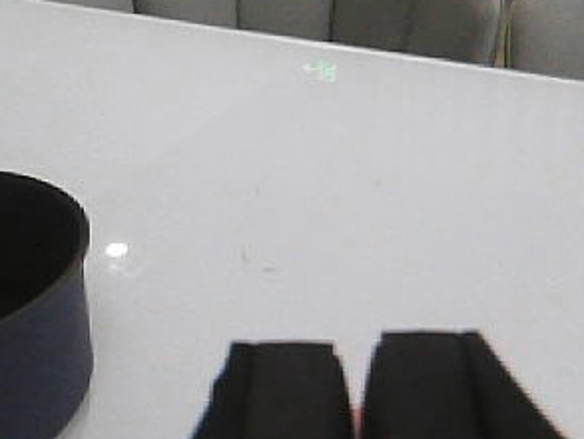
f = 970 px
Along the camera's viewing axis, the spot at pixel column 54, row 16 is 1.044m out.
The depth of the spot at pixel column 158, row 184 is 0.702m.
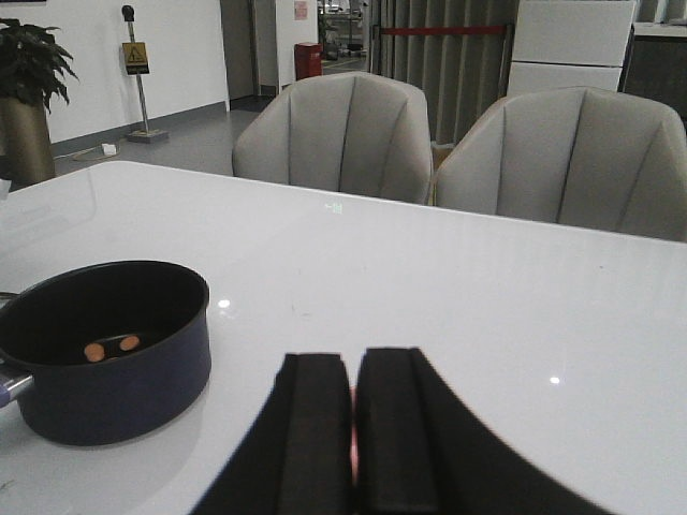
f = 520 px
Along the camera's viewing axis, the spot at pixel column 275, row 433 is 0.082m out.
The depth of the spot at pixel column 373, row 261 is 0.714m.
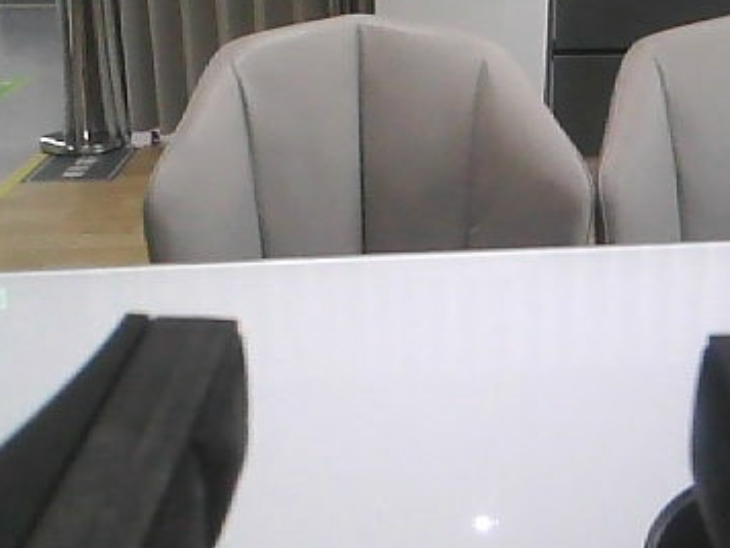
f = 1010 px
Along the camera's viewing axis, the spot at pixel column 409, row 458 is 0.616m out.
The depth of the spot at pixel column 288, row 471 is 0.612m.
